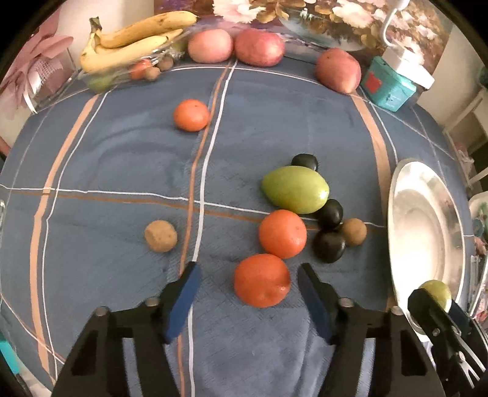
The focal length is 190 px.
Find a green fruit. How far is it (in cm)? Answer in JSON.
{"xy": [297, 189], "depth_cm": 14.1}
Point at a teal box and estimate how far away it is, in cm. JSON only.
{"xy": [382, 90], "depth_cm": 21.2}
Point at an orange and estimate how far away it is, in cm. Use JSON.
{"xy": [261, 277], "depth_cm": 11.8}
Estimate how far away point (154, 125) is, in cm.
18.1
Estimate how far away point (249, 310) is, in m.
0.139
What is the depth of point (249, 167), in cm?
17.5
